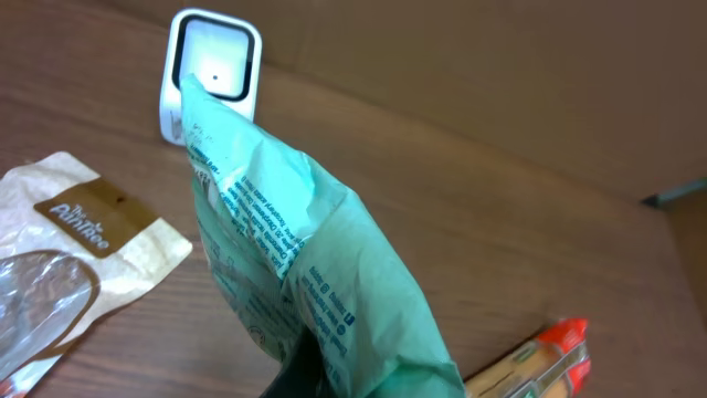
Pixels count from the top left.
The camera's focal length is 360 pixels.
The z-distance from the camera to pixel (545, 292) is 469 millimeters.
The actual distance between pixel (355, 135) and pixel (545, 292) is close to 325 millimeters.
Straight-line distance, pixel (82, 243) to pixel (91, 71): 211 millimeters.
